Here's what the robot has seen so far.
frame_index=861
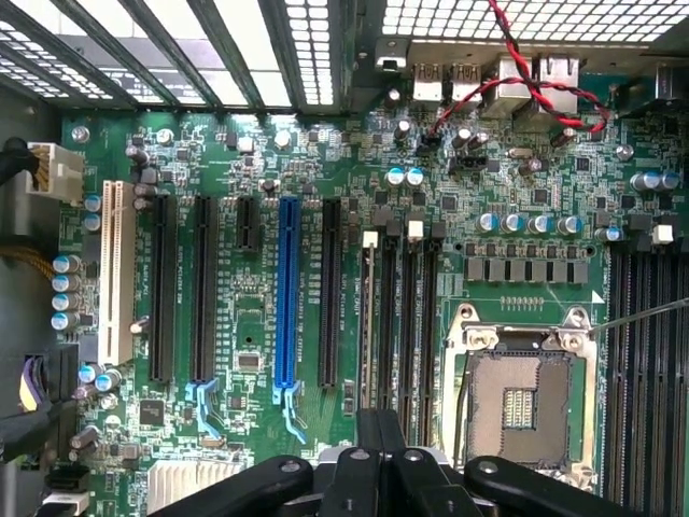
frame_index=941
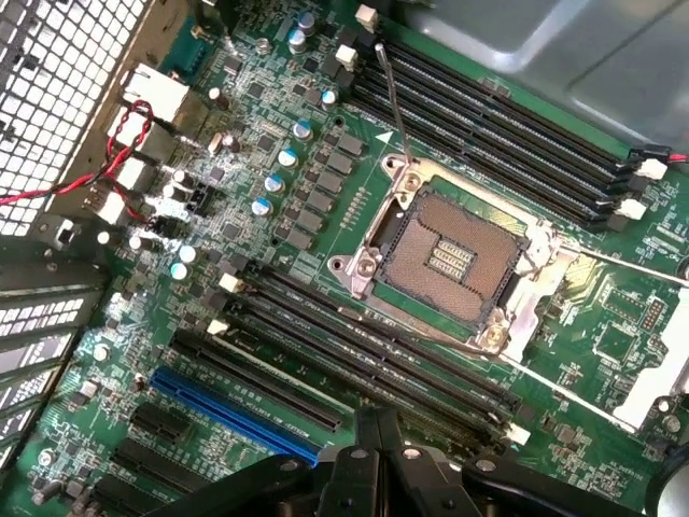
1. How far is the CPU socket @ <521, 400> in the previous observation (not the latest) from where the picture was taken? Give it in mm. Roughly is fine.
211 mm.
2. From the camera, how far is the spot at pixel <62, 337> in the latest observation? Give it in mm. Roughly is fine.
197 mm.
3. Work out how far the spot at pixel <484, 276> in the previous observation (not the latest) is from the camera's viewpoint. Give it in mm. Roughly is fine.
209 mm.
